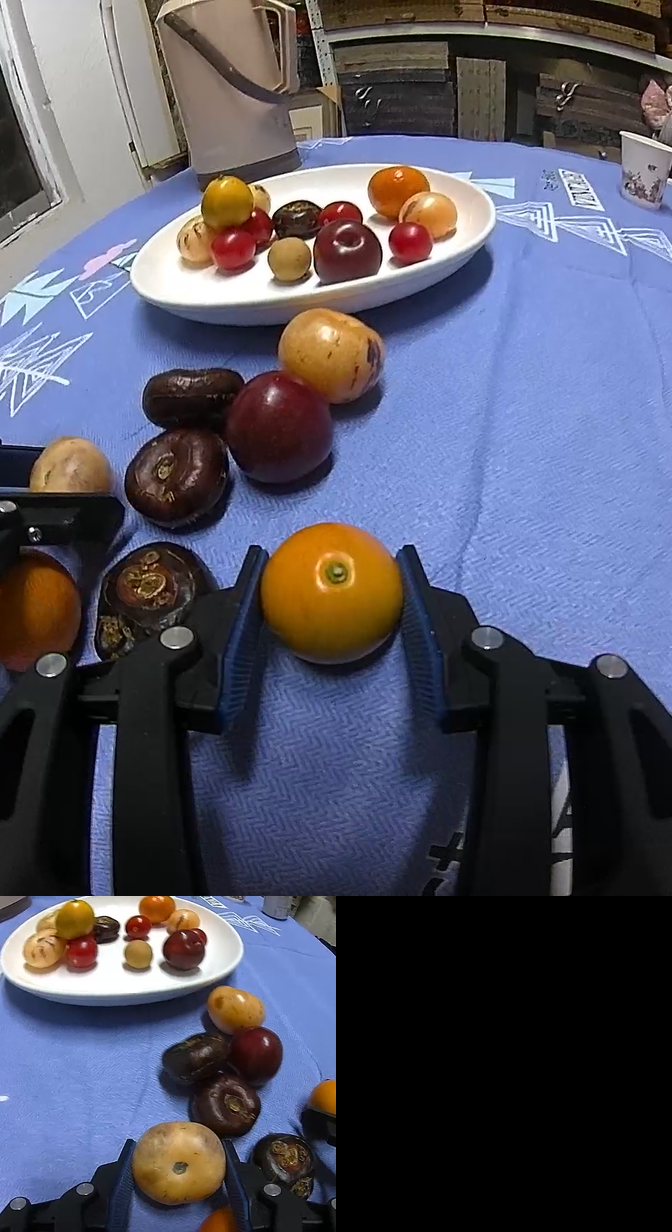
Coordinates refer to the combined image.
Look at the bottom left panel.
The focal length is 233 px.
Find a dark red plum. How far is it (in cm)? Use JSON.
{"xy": [256, 1054], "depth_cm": 13.9}
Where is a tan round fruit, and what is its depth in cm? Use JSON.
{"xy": [178, 1163], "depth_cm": 9.6}
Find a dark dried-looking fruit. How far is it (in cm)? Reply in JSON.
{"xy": [284, 1163], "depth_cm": 11.7}
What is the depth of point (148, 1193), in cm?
9.9
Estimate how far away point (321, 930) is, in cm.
117.9
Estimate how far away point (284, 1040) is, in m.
0.195
